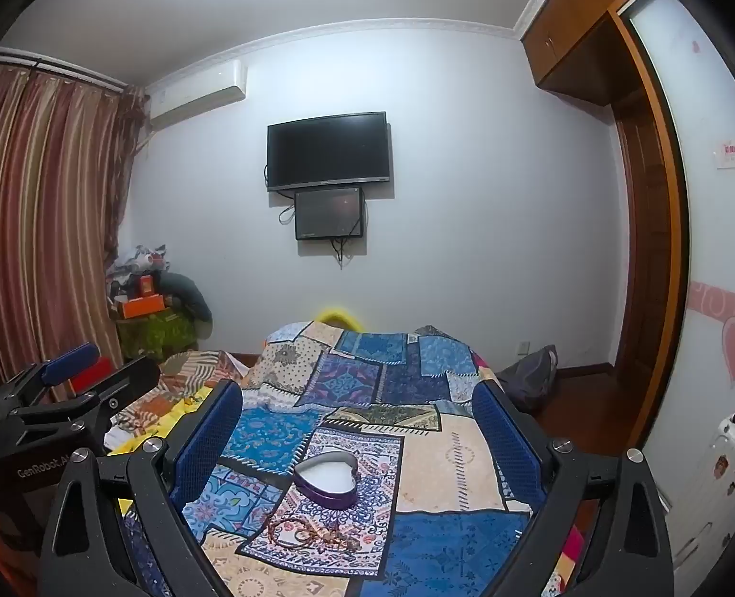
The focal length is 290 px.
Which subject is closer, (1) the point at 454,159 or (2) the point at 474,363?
(2) the point at 474,363

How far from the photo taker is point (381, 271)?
172.4 centimetres

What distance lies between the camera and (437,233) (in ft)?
5.417

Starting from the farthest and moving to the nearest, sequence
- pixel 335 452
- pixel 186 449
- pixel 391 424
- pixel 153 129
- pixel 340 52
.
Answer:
pixel 153 129
pixel 340 52
pixel 391 424
pixel 335 452
pixel 186 449

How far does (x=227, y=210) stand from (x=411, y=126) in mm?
1284

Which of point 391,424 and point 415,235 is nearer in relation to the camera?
point 391,424

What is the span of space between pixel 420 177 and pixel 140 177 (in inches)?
85.26

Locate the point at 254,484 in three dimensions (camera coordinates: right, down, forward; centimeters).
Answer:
(-17.2, 28.9, 36.7)

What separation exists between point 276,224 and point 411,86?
4.034 ft

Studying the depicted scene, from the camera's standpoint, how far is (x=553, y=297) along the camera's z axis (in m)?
1.657

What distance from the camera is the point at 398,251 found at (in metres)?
1.691

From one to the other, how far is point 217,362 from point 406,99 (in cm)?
180.2

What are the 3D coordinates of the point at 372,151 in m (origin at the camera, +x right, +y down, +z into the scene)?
(0.037, -0.825, 1.521)

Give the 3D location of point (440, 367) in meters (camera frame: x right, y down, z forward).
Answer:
(0.238, 0.221, 0.919)

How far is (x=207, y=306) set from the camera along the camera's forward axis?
5.856 feet

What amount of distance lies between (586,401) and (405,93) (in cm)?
226.4

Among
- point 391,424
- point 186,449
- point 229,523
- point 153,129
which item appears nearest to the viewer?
point 186,449

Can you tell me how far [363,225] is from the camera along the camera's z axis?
1.668 m

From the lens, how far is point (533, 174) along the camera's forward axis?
1.520 m

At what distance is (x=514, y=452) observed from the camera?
3.04 inches

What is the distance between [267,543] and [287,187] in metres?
1.681

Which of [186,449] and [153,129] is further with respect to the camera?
[153,129]

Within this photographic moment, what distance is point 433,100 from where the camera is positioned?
1.490 m
